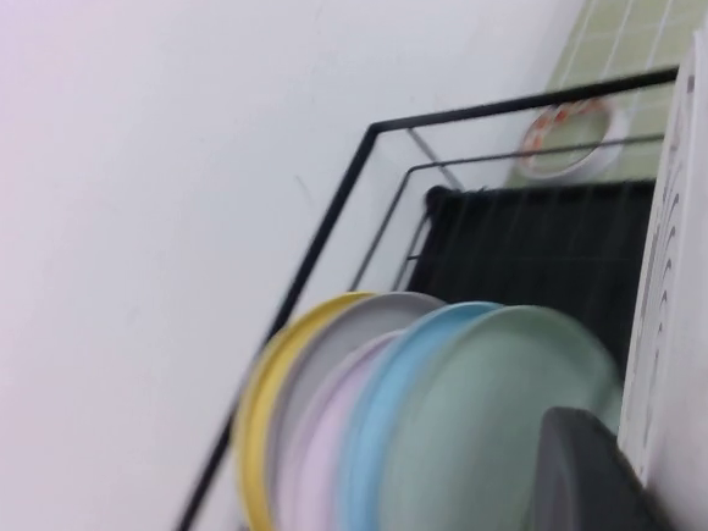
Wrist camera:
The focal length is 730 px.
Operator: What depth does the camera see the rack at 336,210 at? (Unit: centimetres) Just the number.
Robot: 60.8
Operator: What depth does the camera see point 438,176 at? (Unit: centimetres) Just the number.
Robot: 67.7
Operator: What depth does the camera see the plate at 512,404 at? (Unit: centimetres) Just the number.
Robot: 38.8
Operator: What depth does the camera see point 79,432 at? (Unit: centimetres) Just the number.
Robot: 47.7
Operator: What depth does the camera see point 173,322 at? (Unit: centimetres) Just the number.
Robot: 51.9
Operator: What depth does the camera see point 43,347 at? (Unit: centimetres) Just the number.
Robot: 46.2
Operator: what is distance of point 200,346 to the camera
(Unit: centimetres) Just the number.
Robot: 53.3
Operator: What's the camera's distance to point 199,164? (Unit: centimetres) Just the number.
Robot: 53.0
